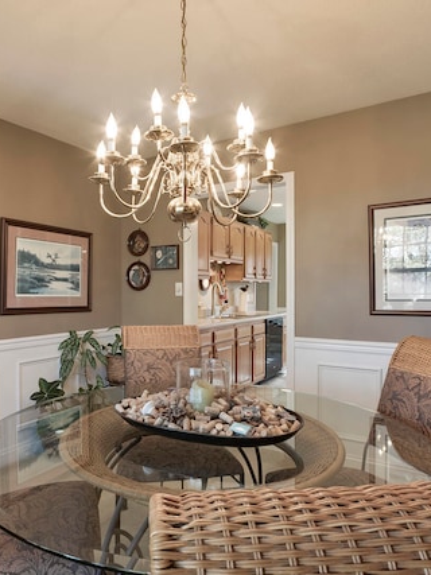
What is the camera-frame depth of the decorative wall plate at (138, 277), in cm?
376.8
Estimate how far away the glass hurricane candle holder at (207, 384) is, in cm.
150.3
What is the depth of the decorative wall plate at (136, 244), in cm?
376.6
